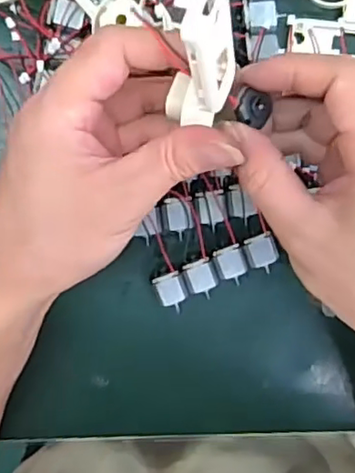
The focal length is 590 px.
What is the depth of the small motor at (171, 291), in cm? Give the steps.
Opposite edges: (164, 274), (178, 311)
Real size: about 2.4 cm
Size in the image = sqrt((178 - 164)^2 + (311 - 274)^2) = 40 px
Depth = focal length * real size / size in the image = 590 * 2.4 / 40 = 35.4 cm
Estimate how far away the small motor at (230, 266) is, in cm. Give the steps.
Opposite edges: (225, 247), (238, 284)
Real size: about 2.4 cm
Size in the image = sqrt((238 - 225)^2 + (284 - 247)^2) = 39 px
Depth = focal length * real size / size in the image = 590 * 2.4 / 39 = 36.3 cm
